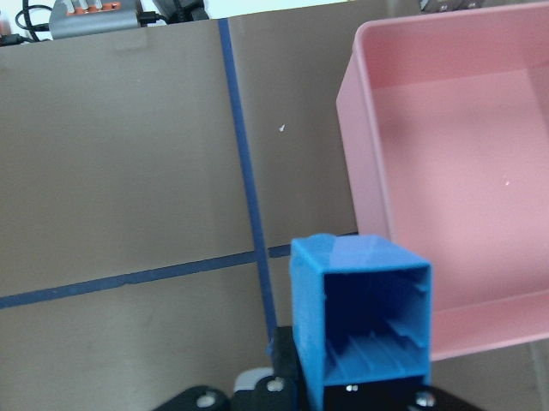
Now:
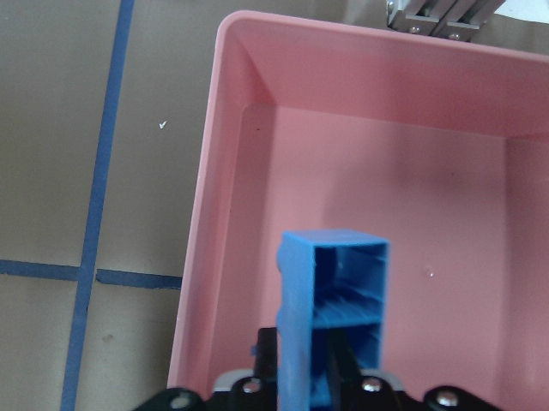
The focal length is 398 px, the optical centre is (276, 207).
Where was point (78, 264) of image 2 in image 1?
[252, 248]
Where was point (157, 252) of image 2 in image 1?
[309, 222]
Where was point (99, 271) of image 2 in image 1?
[270, 249]
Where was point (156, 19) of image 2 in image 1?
[249, 49]
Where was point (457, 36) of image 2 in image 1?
[474, 4]
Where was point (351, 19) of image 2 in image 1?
[391, 12]
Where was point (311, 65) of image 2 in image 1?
[402, 50]
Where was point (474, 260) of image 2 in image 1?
[535, 164]
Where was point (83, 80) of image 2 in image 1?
[210, 109]
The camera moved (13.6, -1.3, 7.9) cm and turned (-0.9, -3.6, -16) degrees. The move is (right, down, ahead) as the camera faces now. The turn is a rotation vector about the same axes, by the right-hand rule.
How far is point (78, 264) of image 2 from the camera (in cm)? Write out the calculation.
In image 1: (252, 248)
Lens distortion: small
Without the rotation = (252, 248) rotated by (0.9, 3.6, 16) degrees = (267, 237)
Disparity in x = 267 - 78 = 189 px
Pixels from centre = 267 - 276 = -9 px
Depth = (focal length · move right - pixels from centre · move ahead) / disparity = (398 · 13.6 - (-9) · 7.9) / 189 = (5412.8 - (-71.1)) / 189 = 5483.9 / 189 = 29.0 cm
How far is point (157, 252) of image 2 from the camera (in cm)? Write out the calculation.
In image 1: (309, 222)
Lens distortion: small
Without the rotation = (309, 222) rotated by (0.9, 3.6, 16) degrees = (329, 228)
Disparity in x = 329 - 157 = 172 px
Pixels from centre = 329 - 276 = 53 px
Depth = (focal length · move right - pixels from centre · move ahead) / disparity = (398 · 13.6 - 53 · 7.9) / 172 = (5412.8 - 418.7) / 172 = 4994.1 / 172 = 29.0 cm
